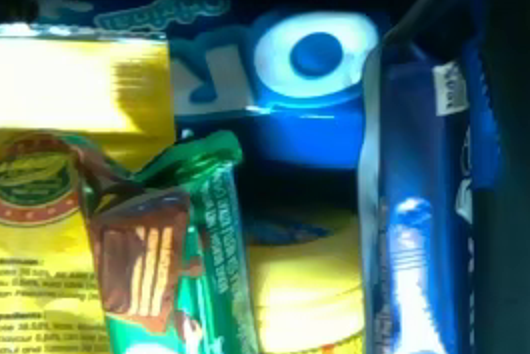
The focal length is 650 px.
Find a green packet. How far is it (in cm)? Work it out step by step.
Pixel: (167, 239)
Edges: (109, 330), (250, 313)
Apparent size = √((250 − 109)² + (330 − 313)²) = 142 px
Actual size ≈ 2.7 cm
Distance from the camera = focal length × actual size ÷ apparent size = 650 × 2.7 ÷ 142 = 12.4 cm
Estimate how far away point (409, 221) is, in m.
0.133
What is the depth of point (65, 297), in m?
0.129
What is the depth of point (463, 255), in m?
0.138
